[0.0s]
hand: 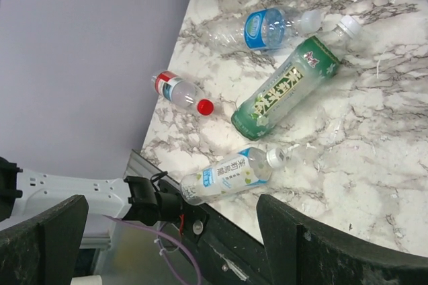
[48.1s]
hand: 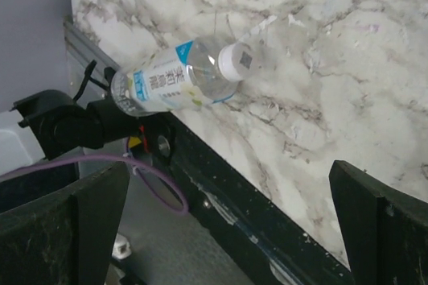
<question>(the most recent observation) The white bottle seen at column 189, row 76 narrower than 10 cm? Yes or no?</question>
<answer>yes</answer>
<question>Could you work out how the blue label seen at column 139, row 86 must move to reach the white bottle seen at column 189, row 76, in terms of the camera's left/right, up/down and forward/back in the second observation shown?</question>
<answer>right: 6.2 cm, up: 0.1 cm and back: 6.7 cm</answer>
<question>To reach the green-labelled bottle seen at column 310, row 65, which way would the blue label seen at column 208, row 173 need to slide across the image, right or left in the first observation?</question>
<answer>right</answer>
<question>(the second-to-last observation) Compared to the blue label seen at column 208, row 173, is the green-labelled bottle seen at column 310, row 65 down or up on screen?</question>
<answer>up</answer>
